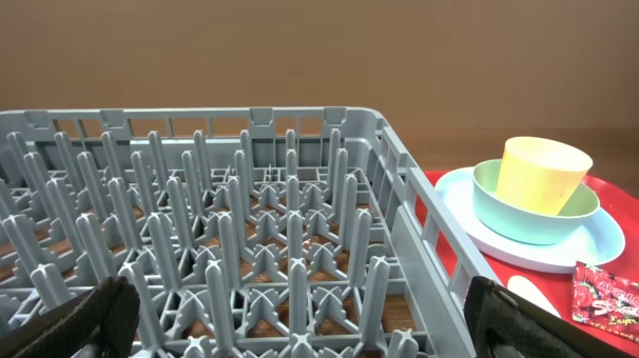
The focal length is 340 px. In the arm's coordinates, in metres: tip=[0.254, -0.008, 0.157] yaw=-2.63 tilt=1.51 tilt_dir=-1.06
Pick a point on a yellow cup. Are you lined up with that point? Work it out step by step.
Yellow cup: pixel (546, 166)
Going straight down, the gripper lands: below the picture
Gap right in the picture ~ 0.235 m
Gap up in the picture ~ 0.218 m
Picture right, in the arm's axes = (cos(yaw), sin(yaw)) = (cos(-2.63), sin(-2.63)) = (-0.872, -0.490)
Picture up, in the arm's axes = (-sin(yaw), cos(yaw)) = (0.490, -0.872)
Move = gap right * picture right + gap up * picture up = 0.235 * (-0.872, -0.490) + 0.218 * (0.490, -0.872) = (-0.098, -0.305) m
New position = tip + move = (0.254, -0.008) + (-0.098, -0.305) = (0.156, -0.313) m
Length of the move = sqrt((-0.098)**2 + (-0.305)**2) = 0.320 m
Lined up (within 0.02 m)? 0.320 >= 0.02, so no
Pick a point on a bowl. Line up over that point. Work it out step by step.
Bowl: pixel (529, 226)
Going straight down, the gripper lands: below the picture
Gap right in the picture ~ 0.228 m
Gap up in the picture ~ 0.200 m
Picture right, in the arm's axes = (cos(yaw), sin(yaw)) = (cos(-2.63), sin(-2.63)) = (-0.872, -0.490)
Picture up, in the arm's axes = (-sin(yaw), cos(yaw)) = (0.490, -0.872)
Move = gap right * picture right + gap up * picture up = 0.228 * (-0.872, -0.490) + 0.200 * (0.490, -0.872) = (-0.101, -0.286) m
New position = tip + move = (0.254, -0.008) + (-0.101, -0.286) = (0.153, -0.294) m
Length of the move = sqrt((-0.101)**2 + (-0.286)**2) = 0.303 m
Lined up already (within 0.02 m)? 0.303 >= 0.02, so no
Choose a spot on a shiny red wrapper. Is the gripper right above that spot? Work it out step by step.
Shiny red wrapper: pixel (604, 292)
Going straight down, the gripper lands: below the picture
Gap right in the picture ~ 0.262 m
Gap up in the picture ~ 0.135 m
Picture right, in the arm's axes = (cos(yaw), sin(yaw)) = (cos(-2.63), sin(-2.63)) = (-0.872, -0.490)
Picture up, in the arm's axes = (-sin(yaw), cos(yaw)) = (0.490, -0.872)
Move = gap right * picture right + gap up * picture up = 0.262 * (-0.872, -0.490) + 0.135 * (0.490, -0.872) = (-0.162, -0.246) m
New position = tip + move = (0.254, -0.008) + (-0.162, -0.246) = (0.092, -0.254) m
Length of the move = sqrt((-0.162)**2 + (-0.246)**2) = 0.295 m
Lined up (within 0.02 m)? 0.295 >= 0.02, so no
